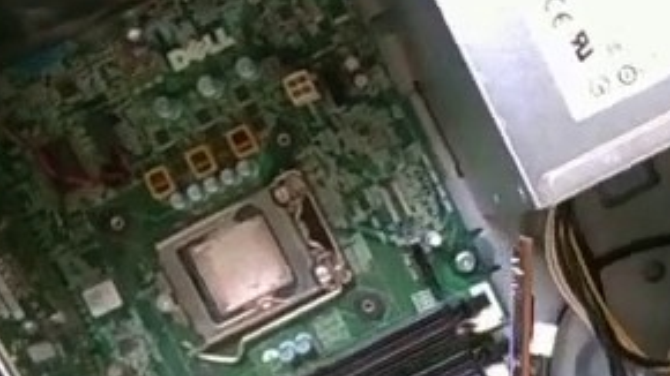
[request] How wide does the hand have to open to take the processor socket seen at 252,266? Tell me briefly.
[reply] The processor socket seen at 252,266: about 6.7 cm.
